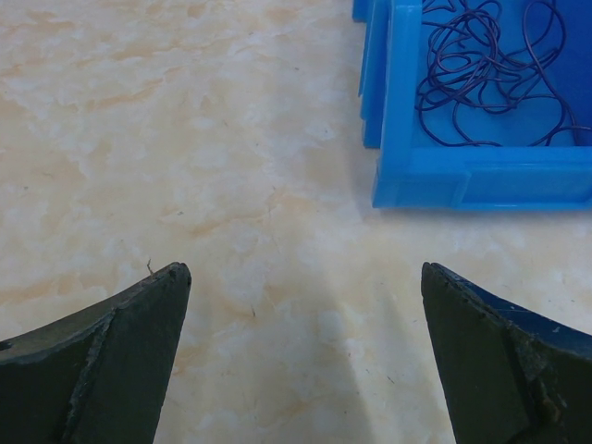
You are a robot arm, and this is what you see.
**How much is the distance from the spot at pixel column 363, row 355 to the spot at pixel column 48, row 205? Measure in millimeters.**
207 millimeters

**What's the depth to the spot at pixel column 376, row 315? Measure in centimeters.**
20.3 centimeters

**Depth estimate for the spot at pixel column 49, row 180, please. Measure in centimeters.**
25.6 centimeters

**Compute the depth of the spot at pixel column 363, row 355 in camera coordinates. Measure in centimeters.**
19.3 centimeters

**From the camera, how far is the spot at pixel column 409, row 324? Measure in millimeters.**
200 millimeters

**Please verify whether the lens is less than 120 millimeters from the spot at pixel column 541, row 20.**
no

